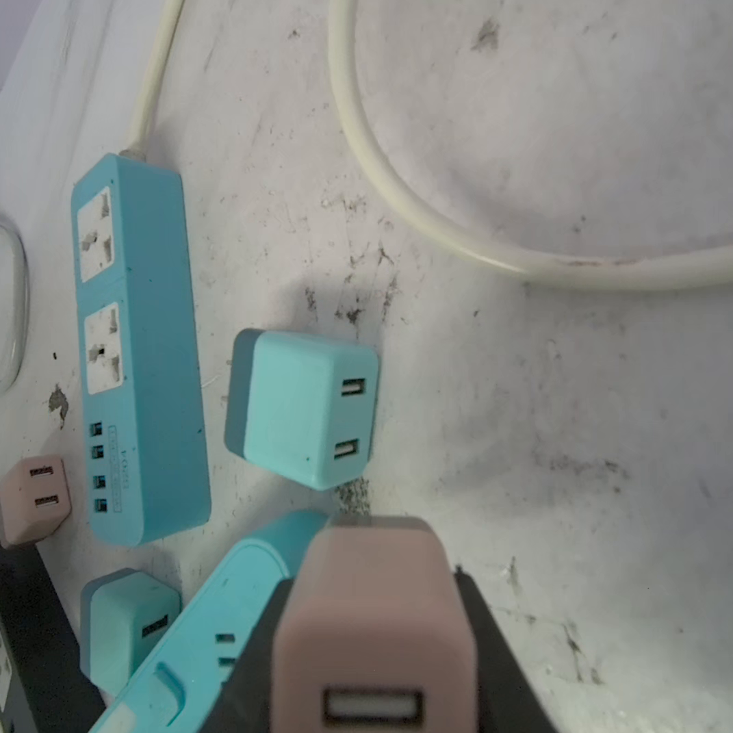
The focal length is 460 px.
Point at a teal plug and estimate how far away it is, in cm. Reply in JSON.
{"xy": [302, 398], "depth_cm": 13.7}
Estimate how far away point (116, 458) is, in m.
0.196
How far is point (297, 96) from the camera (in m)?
0.179
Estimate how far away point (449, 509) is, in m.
0.137
